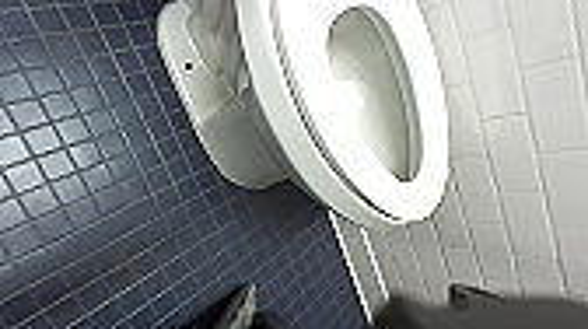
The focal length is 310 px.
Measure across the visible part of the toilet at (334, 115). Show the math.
Real size ≈ 56.5 cm
Edge pixels: (190, 115), (446, 115)
Size in the image = 446 - 190 = 256 px
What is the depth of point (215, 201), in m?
0.801
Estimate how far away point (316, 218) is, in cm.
101.8
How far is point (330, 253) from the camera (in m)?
1.044
